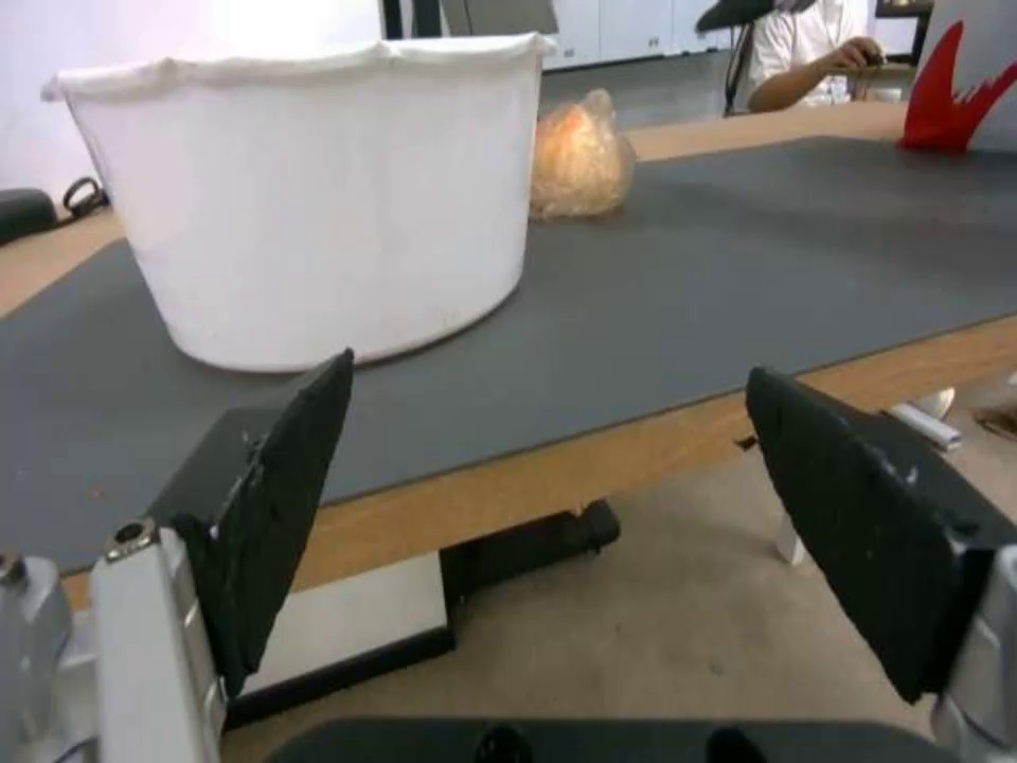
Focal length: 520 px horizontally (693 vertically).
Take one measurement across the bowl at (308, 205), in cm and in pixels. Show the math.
True size ≈ 19.8 cm
Edges: (115, 211), (528, 199)
Apparent size = sqrt((528 - 115)^2 + (211 - 199)^2) = 413 px
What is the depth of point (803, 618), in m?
1.142
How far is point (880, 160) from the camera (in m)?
0.533
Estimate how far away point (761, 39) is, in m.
1.999
